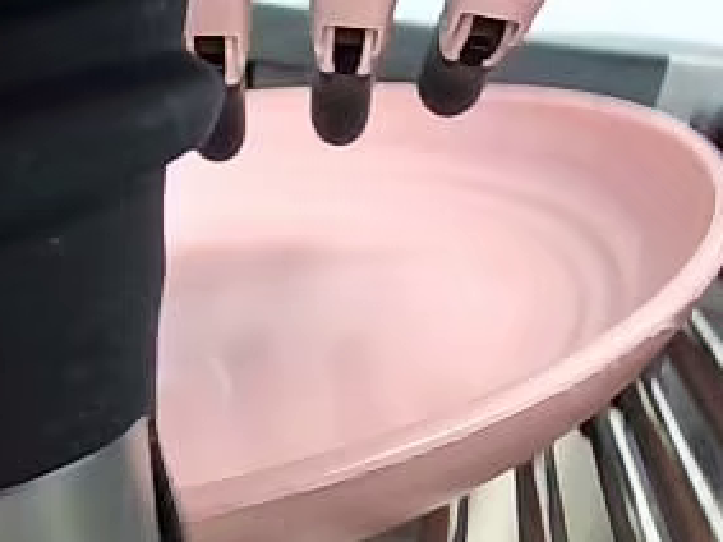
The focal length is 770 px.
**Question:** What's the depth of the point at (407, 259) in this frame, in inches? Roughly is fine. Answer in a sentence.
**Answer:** The point at (407, 259) lies at roughly 8 in from the camera.

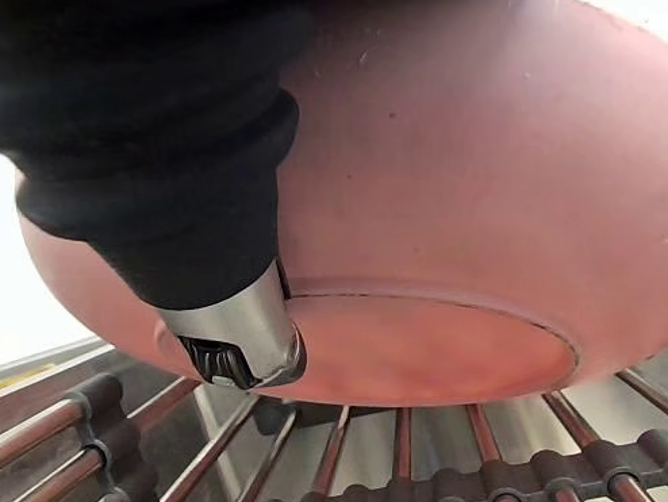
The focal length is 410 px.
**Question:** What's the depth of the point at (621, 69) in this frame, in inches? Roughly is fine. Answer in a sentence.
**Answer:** The point at (621, 69) lies at roughly 3 in from the camera.

